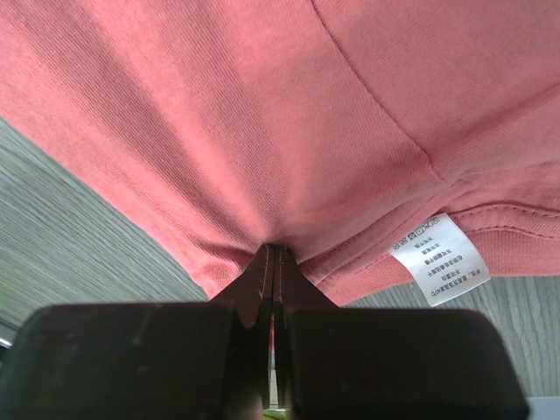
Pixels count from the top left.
* **lateral correction for the white label:** Right.
* **axial distance tip to the cloth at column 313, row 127:** 0.5 cm.
* **the cloth left/right of gripper:** Right.
